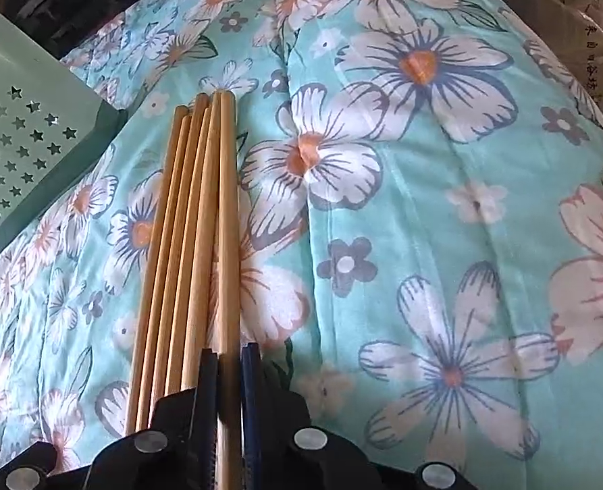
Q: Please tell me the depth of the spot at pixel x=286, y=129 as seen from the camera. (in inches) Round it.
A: approx. 6 in
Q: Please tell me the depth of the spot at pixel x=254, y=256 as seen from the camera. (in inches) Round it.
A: approx. 6 in
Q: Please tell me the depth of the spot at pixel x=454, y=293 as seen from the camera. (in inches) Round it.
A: approx. 4 in
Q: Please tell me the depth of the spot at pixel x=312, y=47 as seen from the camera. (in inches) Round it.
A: approx. 7 in
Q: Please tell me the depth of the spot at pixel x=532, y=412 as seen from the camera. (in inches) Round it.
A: approx. 3 in
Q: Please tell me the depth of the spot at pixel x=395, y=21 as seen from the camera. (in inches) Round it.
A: approx. 6 in
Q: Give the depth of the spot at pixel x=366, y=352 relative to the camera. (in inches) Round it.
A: approx. 4 in
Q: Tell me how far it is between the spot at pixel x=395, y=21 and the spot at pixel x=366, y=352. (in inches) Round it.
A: approx. 5 in
